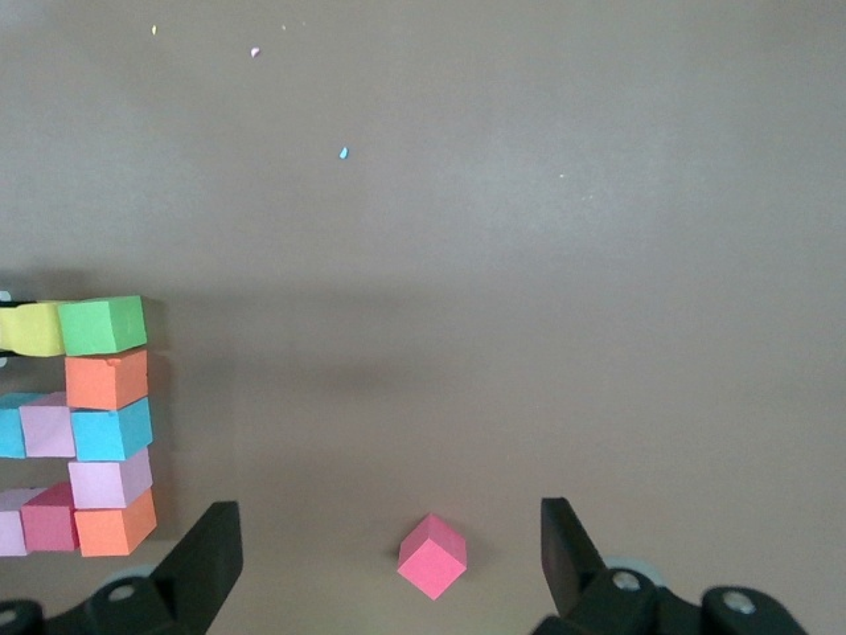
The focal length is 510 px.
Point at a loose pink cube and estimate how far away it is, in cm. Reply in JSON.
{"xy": [432, 557], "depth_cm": 60.0}
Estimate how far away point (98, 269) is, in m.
0.62
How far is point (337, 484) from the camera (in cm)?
65.4
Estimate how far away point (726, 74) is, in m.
0.55
